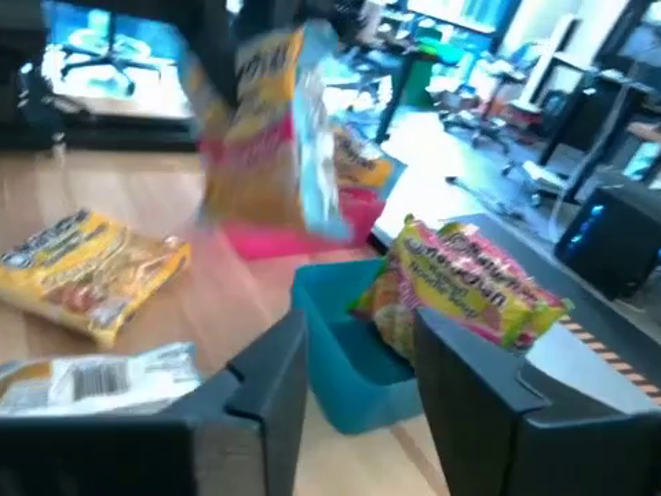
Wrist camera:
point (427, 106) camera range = 4.81 metres
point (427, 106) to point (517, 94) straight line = 1.01 metres
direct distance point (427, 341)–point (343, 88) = 4.37 metres
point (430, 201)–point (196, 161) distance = 2.49 metres
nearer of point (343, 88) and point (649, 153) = point (649, 153)
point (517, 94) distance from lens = 4.88 metres
